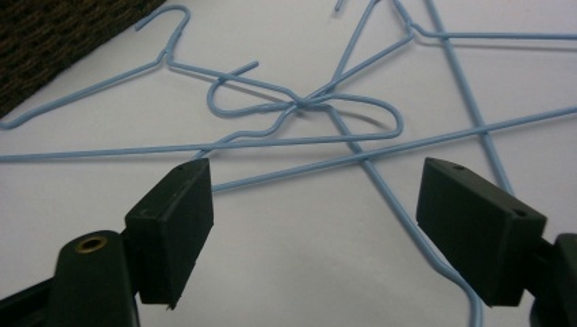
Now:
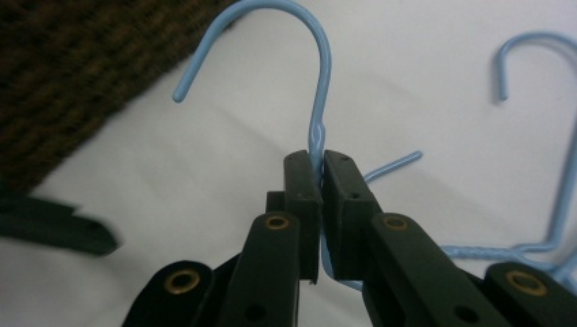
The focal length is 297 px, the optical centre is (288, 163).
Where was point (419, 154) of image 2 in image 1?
[255, 63]
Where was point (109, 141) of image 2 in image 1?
[57, 85]
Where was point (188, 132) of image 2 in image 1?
[111, 73]
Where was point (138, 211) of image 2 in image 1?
[72, 120]
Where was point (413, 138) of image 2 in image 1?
[254, 56]
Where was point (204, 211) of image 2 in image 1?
[116, 113]
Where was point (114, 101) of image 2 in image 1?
[60, 57]
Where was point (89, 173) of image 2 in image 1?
[40, 105]
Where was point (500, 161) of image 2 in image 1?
[306, 60]
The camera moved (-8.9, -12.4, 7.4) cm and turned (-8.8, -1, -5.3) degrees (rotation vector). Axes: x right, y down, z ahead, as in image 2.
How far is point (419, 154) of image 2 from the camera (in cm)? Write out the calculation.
In image 1: (255, 63)
Lens distortion: small
Corrected for the turn = (255, 63) rotated by (8.8, 1, 5.3) degrees = (270, 7)
Disparity in x = 270 - 419 = -149 px
Pixels from centre = 270 - 288 = -18 px
Depth = (focal length * move right - pixels from centre * move ahead) / disparity = (297 * (-8.9) - (-18) * 7.4) / (-149) = (-2643.3 - (-133.2)) / (-149) = -2510.1 / (-149) = 16.8 cm
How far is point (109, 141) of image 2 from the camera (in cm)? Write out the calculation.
In image 1: (57, 85)
Lens distortion: small
Corrected for the turn = (57, 85) rotated by (8.8, 1, 5.3) degrees = (62, 13)
Disparity in y = 13 - 141 = -128 px
Pixels from centre = 13 - 163 = -150 px
Depth = (focal length * move down - pixels from centre * move ahead) / disparity = (297 * (-12.4) - (-150) * 7.4) / (-128) = (-3682.8 - (-1110)) / (-128) = -2572.8 / (-128) = 20.1 cm
